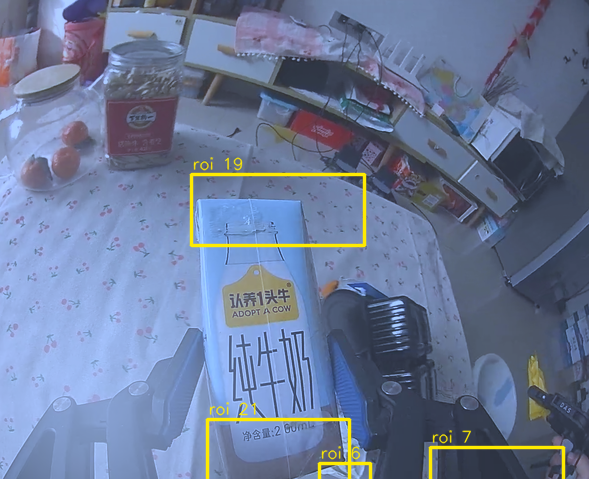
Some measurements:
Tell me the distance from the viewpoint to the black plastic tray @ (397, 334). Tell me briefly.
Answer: I'd estimate 0.174 m.
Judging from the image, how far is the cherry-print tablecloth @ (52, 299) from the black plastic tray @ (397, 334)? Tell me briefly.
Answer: They're about 0.283 m apart.
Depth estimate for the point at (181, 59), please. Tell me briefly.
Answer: Looks like 0.234 m.
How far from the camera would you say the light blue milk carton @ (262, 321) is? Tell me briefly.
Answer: Around 0.088 m.
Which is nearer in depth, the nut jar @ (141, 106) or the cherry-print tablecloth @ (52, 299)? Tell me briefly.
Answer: It looks like the cherry-print tablecloth is nearer.
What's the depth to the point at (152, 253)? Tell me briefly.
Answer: Estimated at 0.238 m.
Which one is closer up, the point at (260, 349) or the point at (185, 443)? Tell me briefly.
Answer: Going with the point at (260, 349).
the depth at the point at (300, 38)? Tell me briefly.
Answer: 0.842 m or so.
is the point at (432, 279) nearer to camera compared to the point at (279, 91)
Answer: Yes.
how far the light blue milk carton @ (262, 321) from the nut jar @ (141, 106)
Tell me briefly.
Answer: Somewhere around 0.267 m.
